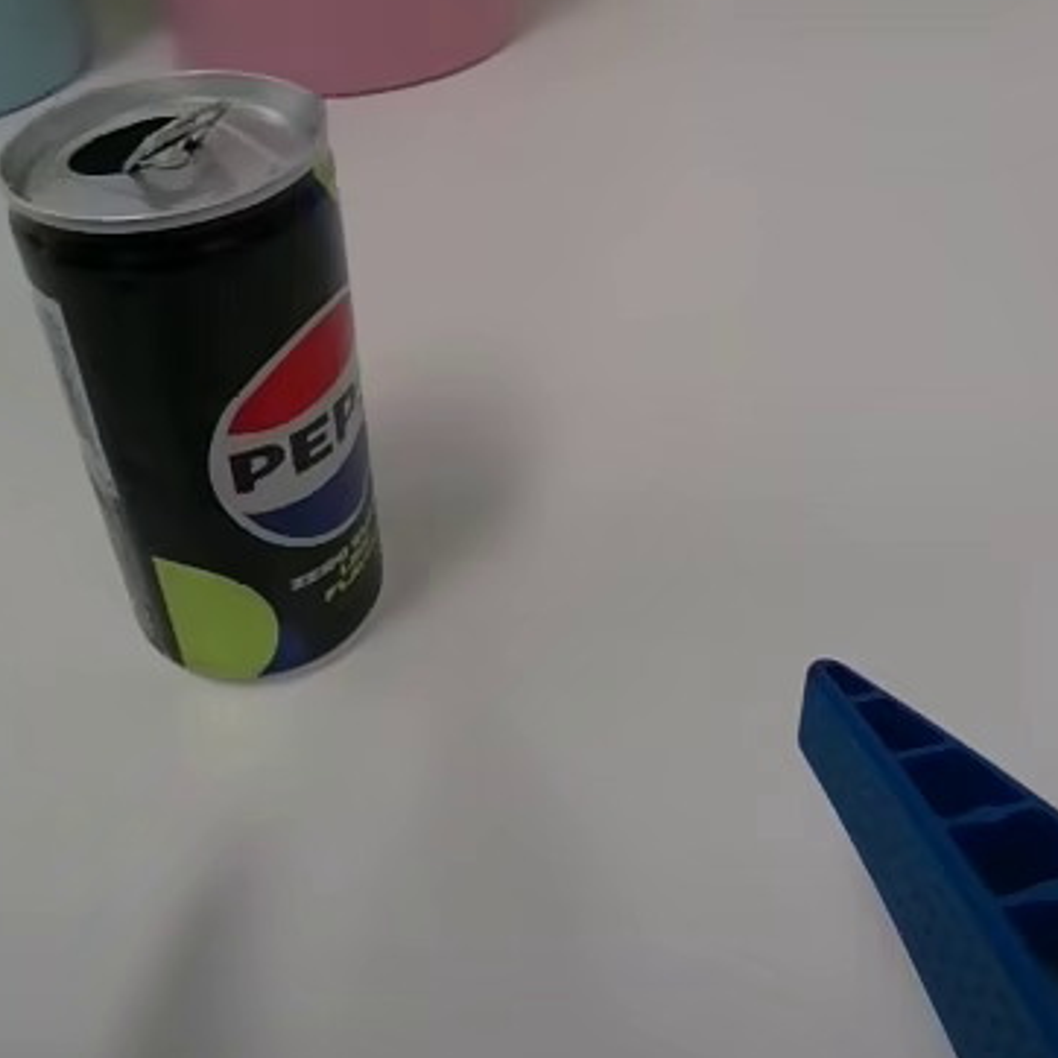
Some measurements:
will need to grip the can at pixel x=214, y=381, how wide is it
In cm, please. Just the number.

4.9

